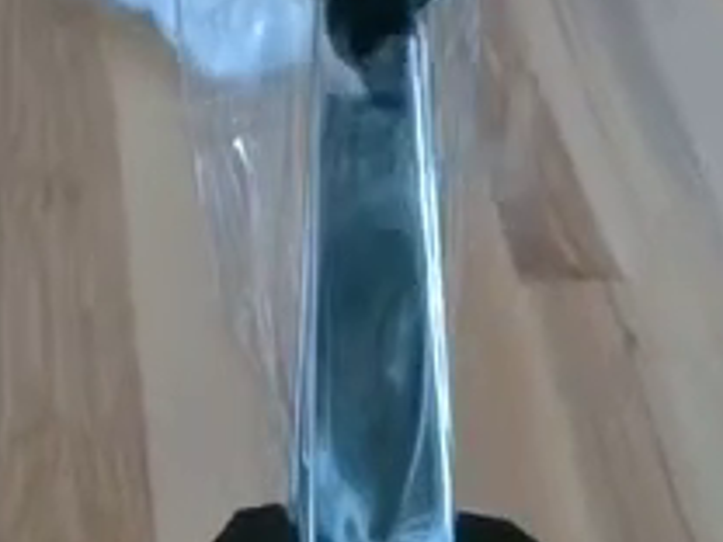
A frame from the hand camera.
viewer distance to the spot at [373, 307] = 106 mm.
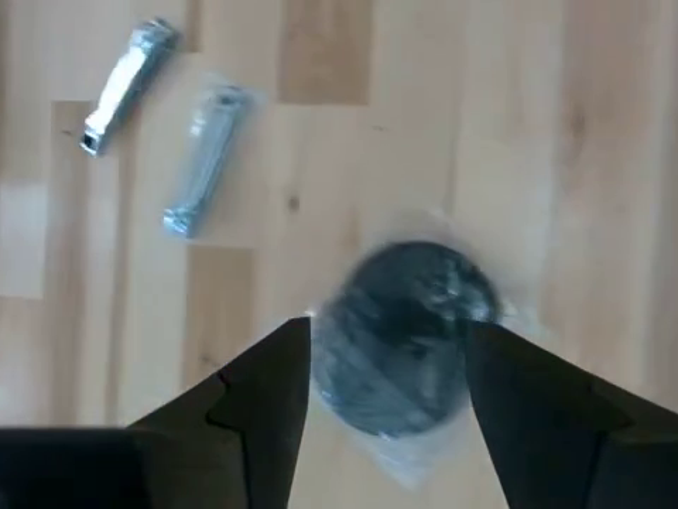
viewer distance to the spot at [407, 259] = 215 mm.
